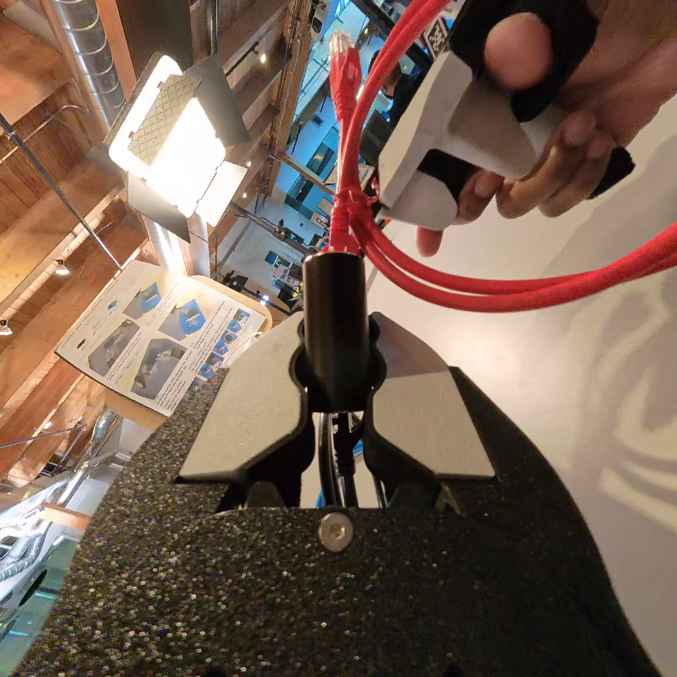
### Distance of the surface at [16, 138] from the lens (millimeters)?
Roughly 1791mm

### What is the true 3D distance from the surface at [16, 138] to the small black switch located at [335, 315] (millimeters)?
Roughly 2928mm

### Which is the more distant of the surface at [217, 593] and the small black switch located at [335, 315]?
The small black switch located at [335, 315]

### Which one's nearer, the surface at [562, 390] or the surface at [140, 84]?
The surface at [562, 390]

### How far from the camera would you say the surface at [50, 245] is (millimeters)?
Roughly 2797mm

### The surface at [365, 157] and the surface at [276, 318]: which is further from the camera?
The surface at [276, 318]

